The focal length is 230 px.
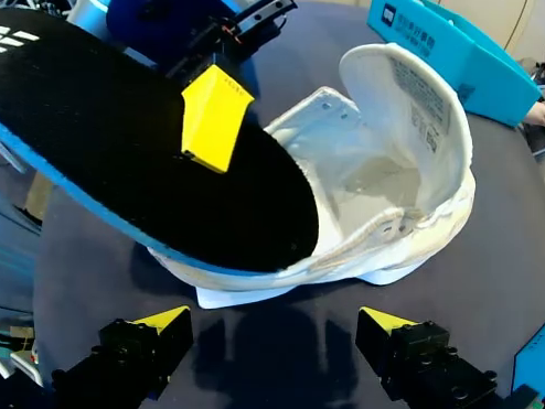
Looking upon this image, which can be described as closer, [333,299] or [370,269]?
[370,269]

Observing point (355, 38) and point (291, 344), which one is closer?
point (291, 344)

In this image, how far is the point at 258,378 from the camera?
0.149 meters

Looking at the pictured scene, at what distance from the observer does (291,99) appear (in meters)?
0.282

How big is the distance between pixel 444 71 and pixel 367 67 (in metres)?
0.344

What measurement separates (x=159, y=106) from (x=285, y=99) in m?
0.241

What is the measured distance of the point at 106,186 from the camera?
50 mm

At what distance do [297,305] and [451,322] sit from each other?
16.4 centimetres

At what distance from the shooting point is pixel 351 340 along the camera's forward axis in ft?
0.529

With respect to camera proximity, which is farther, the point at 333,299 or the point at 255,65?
the point at 255,65

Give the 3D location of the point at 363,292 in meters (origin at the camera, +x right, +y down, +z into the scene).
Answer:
(0.079, 0.075, 0.179)

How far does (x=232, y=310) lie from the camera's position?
0.175m

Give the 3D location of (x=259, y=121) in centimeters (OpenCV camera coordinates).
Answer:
(-1.5, -9.9, 26.5)

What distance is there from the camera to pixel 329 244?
17.1cm

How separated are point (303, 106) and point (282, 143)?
0.027 m

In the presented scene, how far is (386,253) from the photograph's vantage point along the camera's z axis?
136 mm

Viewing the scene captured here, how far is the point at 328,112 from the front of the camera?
0.123 m

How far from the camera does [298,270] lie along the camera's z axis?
10.3cm

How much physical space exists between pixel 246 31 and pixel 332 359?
0.807 ft

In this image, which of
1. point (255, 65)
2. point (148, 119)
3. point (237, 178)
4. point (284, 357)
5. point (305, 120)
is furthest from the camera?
point (255, 65)

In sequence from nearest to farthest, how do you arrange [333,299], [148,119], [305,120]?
1. [148,119]
2. [305,120]
3. [333,299]

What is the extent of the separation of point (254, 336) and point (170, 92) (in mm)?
177

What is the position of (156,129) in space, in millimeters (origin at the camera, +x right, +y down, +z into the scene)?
(-39, -26, 68)
